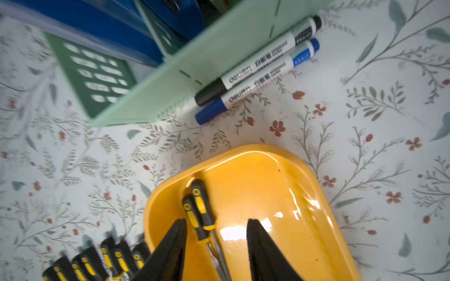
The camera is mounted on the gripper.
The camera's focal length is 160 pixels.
left or right to line up w/ the mint-green book organiser at pixel x=256, y=20?
right

As viewed from the wrist camera, by how much is the mint-green book organiser at pixel x=256, y=20 above or below the gripper's line? Give it in centimetres.
11 up

